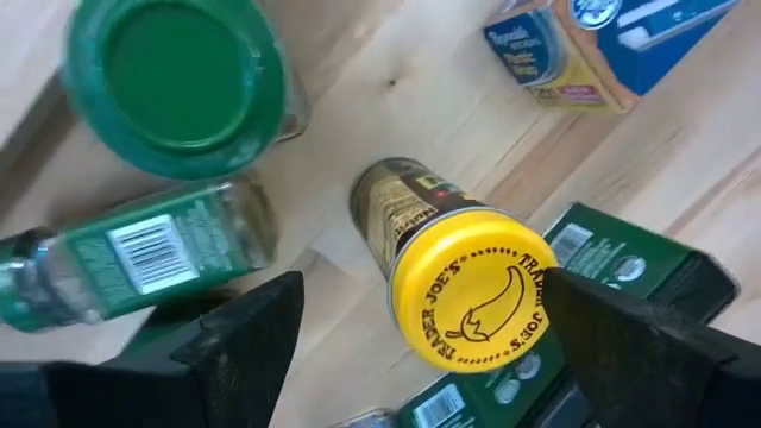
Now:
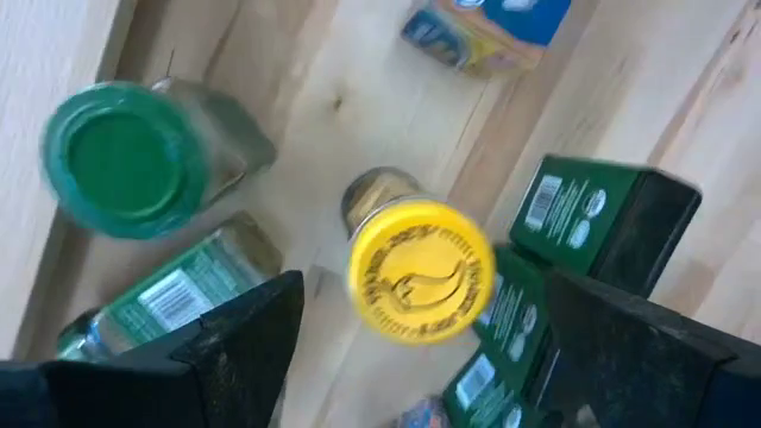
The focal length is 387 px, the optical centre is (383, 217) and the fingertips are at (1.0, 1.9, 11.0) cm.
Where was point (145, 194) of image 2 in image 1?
[193, 125]
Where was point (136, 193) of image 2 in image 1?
[181, 120]
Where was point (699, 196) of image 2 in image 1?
[736, 293]
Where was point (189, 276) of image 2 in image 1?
[177, 226]
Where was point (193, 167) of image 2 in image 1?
[265, 107]
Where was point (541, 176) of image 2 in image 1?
[566, 221]
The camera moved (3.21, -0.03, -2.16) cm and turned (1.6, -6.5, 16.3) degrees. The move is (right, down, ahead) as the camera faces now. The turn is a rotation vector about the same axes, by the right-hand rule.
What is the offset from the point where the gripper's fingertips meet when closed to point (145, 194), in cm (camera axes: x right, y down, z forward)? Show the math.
Same point in image 1: (193, 125)
Lens distortion: small
Without the rotation = (193, 125) rotated by (-1.6, 6.5, -16.3) degrees = (230, 188)
Shift in x = 230 − 145 = 85 px
Pixels from centre = 230 − 383 = -153 px
Depth = (focal length × move right − pixels from centre × move ahead) ÷ shift = (387 × 3.21 − (-153) × (-2.16)) ÷ 85 = (1242.27 − 330.48) ÷ 85 = 911.79 ÷ 85 = 10.7 cm
Right of the camera = (x − centre x) × depth ÷ focal length = (145 − 383) × 10.7 ÷ 387 = -6.6 cm
Down from the camera = (y − centre y) × depth ÷ focal length = (194 − 217) × 10.7 ÷ 387 = -0.6 cm
From the fingertips = (right, down, depth) − fingertips = (-6.6, -0.6, 10.7) − (1.0, 1.9, 11.0) = (-7.6, -2.5, -0.3) cm
Between the fingers? no
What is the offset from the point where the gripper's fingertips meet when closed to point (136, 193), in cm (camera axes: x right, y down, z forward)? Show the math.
Same point in image 1: (181, 120)
Lens distortion: small
Without the rotation = (181, 120) rotated by (-1.6, 6.5, -16.3) degrees = (218, 187)
Shift in x = 218 − 136 = 82 px
Pixels from centre = 218 − 383 = -165 px
Depth = (focal length × move right − pixels from centre × move ahead) ÷ shift = (387 × 3.21 − (-165) × (-2.16)) ÷ 82 = (1242.27 − 356.4) ÷ 82 = 885.87 ÷ 82 = 10.8 cm
Right of the camera = (x − centre x) × depth ÷ focal length = (136 − 383) × 10.8 ÷ 387 = -6.9 cm
Down from the camera = (y − centre y) × depth ÷ focal length = (193 − 217) × 10.8 ÷ 387 = -0.7 cm
From the fingertips = (right, down, depth) − fingertips = (-6.9, -0.7, 10.8) − (1.0, 1.9, 11.0) = (-7.9, -2.6, -0.2) cm
Between the fingers? no
